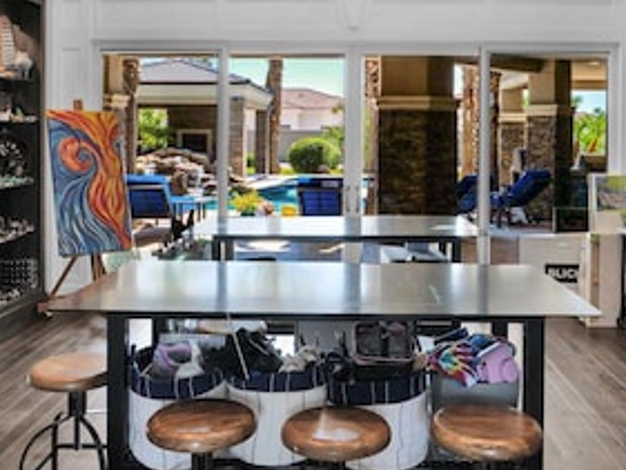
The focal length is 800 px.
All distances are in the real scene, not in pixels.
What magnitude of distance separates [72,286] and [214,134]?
190 cm

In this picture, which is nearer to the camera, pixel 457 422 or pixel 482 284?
pixel 457 422

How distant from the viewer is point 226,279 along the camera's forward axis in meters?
3.18

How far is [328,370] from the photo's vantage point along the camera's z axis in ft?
9.39

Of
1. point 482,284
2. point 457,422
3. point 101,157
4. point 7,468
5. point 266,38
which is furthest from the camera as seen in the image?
point 266,38

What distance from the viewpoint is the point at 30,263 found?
6.55 meters

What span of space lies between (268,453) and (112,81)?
17.3 feet

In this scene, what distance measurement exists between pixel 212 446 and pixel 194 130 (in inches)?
203

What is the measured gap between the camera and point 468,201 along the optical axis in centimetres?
765

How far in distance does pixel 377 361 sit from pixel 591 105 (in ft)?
16.7

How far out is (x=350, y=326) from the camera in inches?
119

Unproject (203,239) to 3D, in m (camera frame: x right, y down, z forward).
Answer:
(-0.66, 0.02, 4.93)

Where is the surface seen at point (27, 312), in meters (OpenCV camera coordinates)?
(-2.25, 0.60, 6.50)

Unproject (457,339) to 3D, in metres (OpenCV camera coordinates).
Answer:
(0.54, 0.38, 2.96)

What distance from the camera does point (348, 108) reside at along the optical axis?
7135 millimetres

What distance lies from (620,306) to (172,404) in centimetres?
467

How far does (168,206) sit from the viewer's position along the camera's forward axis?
731cm

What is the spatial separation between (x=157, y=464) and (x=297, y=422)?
565 mm

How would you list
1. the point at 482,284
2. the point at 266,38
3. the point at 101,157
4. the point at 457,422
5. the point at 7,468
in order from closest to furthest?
the point at 457,422
the point at 482,284
the point at 7,468
the point at 101,157
the point at 266,38

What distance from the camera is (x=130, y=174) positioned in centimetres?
744

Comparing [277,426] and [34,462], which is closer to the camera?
[277,426]

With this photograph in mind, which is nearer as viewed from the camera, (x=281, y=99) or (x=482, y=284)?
(x=482, y=284)

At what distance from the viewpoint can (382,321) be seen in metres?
2.79
